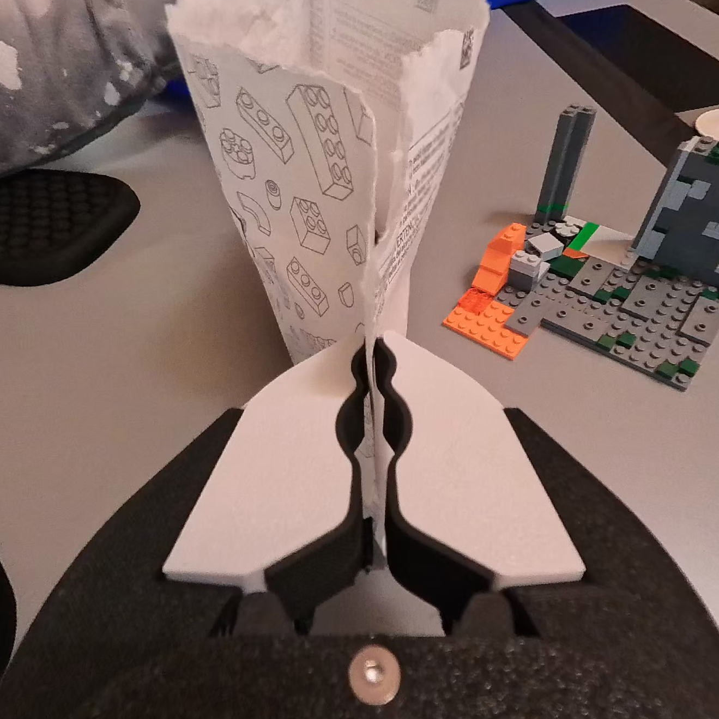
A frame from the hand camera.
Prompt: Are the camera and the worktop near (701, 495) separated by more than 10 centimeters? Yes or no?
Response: yes

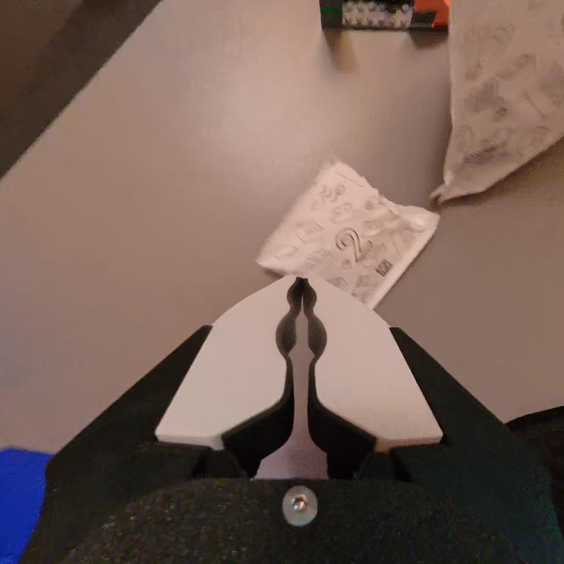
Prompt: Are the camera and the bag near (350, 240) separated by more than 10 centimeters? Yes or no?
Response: yes

